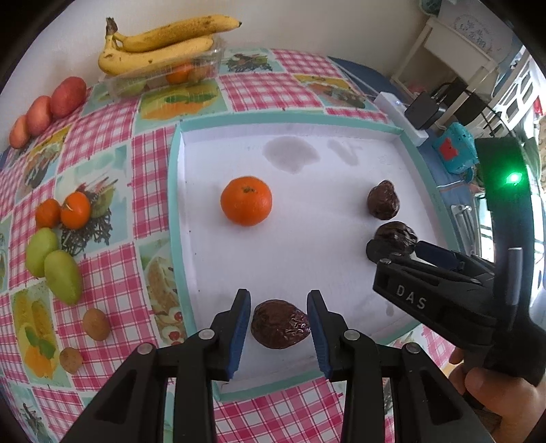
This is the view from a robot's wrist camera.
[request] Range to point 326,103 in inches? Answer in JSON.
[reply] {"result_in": 9.7}
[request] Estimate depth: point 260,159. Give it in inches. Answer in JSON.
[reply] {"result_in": 7.7}
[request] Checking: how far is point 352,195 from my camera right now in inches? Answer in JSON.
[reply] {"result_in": 8.1}
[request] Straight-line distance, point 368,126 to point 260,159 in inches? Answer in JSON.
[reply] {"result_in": 6.0}
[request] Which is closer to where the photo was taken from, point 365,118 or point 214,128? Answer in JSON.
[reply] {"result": "point 214,128"}
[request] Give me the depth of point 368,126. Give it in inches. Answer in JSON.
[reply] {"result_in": 8.8}
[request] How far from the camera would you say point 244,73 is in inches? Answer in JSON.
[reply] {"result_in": 10.1}
